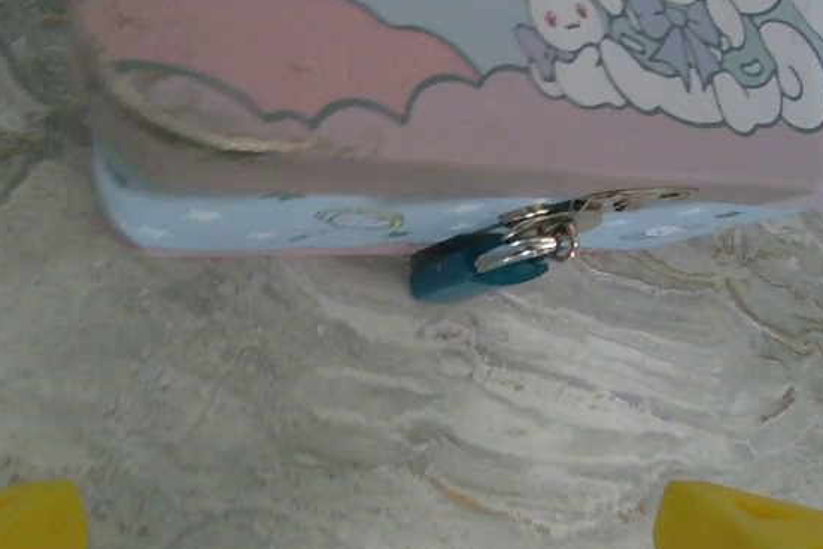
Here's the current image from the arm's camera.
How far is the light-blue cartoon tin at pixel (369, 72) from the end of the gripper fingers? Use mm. 66 mm
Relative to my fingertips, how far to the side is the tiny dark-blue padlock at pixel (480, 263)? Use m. right by 0.026 m
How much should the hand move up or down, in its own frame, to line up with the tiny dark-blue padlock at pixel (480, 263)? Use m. up by 0.022 m
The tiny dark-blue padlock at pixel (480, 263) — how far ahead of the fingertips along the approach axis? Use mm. 49 mm
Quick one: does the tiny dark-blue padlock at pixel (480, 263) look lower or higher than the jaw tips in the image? higher
